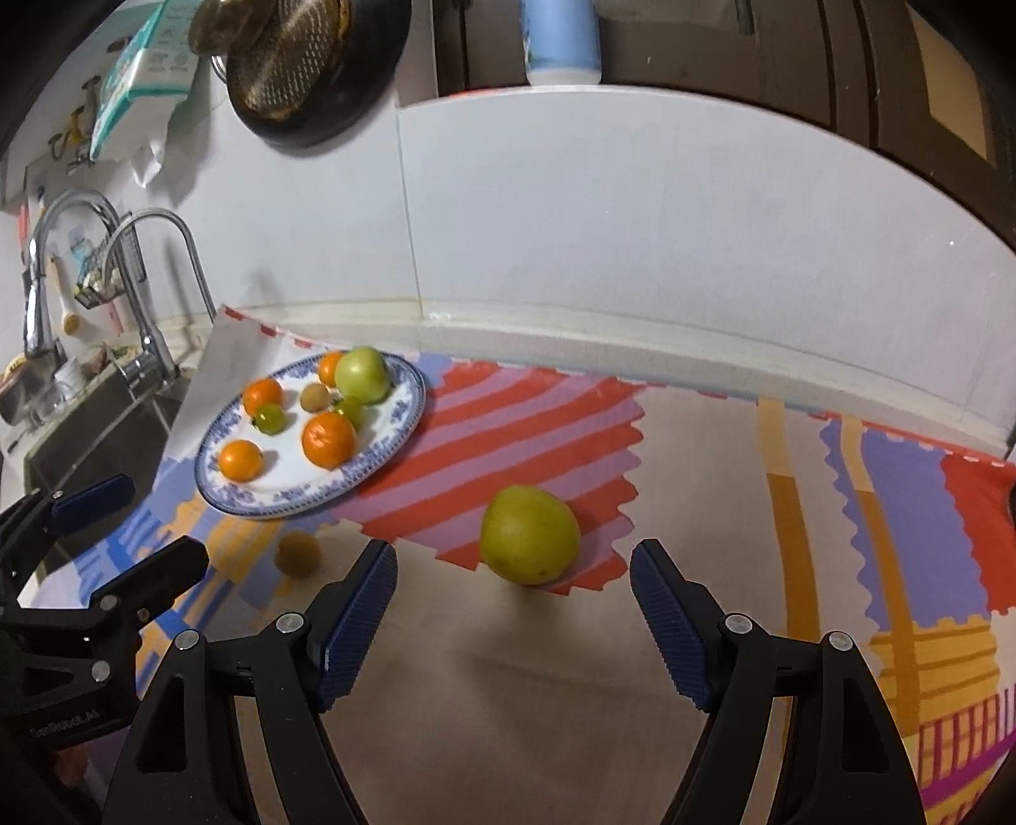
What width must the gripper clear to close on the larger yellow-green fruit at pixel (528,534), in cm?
It's about 5 centimetres across.

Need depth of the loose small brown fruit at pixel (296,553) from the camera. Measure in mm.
Approximately 187 millimetres.

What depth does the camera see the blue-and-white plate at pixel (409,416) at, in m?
About 0.29 metres.

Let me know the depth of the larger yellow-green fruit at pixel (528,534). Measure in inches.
About 7 inches from the camera.

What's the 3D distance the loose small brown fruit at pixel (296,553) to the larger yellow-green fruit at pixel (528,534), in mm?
My estimate is 130 millimetres.

